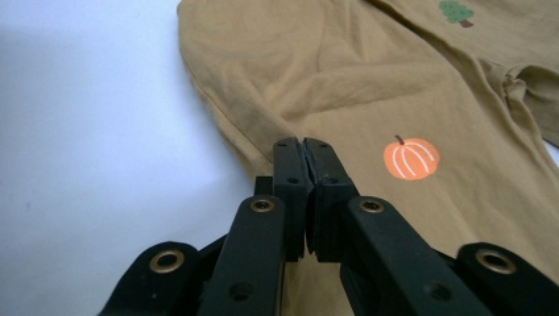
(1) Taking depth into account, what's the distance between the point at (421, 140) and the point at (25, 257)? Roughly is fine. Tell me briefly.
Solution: Close to 18 cm.
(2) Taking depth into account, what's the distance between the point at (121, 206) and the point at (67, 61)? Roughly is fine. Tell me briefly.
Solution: Close to 10 cm.
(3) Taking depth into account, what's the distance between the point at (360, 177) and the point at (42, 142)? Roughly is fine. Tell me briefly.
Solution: Close to 15 cm.
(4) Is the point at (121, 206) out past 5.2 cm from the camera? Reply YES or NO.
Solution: YES.
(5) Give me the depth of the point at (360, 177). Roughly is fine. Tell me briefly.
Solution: 13 cm or so.
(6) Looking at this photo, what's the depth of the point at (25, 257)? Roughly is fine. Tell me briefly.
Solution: Somewhere near 11 cm.
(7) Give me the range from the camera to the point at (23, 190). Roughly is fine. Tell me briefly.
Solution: Its depth is about 12 cm.
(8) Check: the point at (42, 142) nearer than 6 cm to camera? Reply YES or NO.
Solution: NO.
